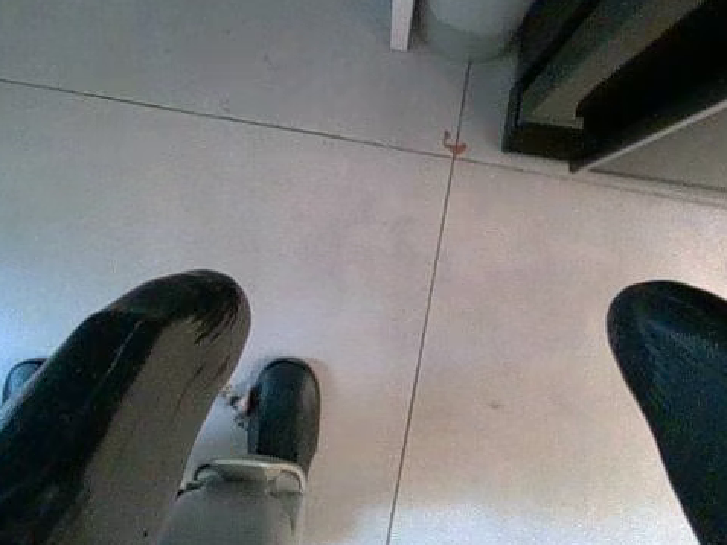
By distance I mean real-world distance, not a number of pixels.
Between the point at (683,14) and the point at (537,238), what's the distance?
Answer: Best guess: 36.6 cm.
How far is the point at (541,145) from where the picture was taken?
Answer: 63.8 cm, roughly.
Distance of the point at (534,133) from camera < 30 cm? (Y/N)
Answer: N
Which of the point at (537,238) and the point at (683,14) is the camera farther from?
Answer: Probably the point at (537,238).
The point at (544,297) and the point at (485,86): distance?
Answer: That's roughly 24.8 cm.
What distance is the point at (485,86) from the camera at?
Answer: Maybe 68.1 cm.
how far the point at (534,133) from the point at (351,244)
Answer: Close to 22.8 cm.
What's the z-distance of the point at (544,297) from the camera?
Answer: Depth: 69.2 cm.
